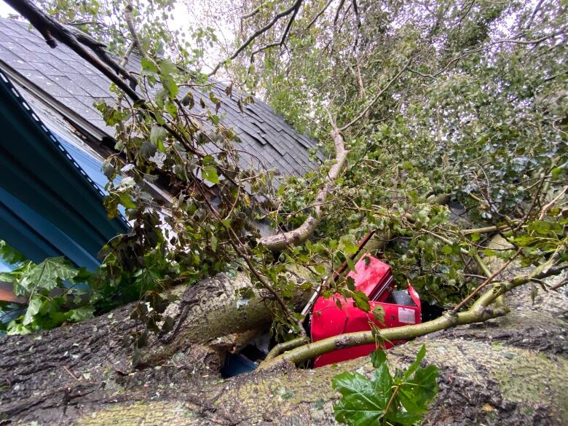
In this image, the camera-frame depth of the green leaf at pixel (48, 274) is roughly 4.0 feet.
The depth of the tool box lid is 5.6 feet.
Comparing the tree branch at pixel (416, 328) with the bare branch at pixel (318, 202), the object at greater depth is the bare branch.
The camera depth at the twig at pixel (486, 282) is 3.8 feet.
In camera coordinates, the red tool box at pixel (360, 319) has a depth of 4.9 feet.
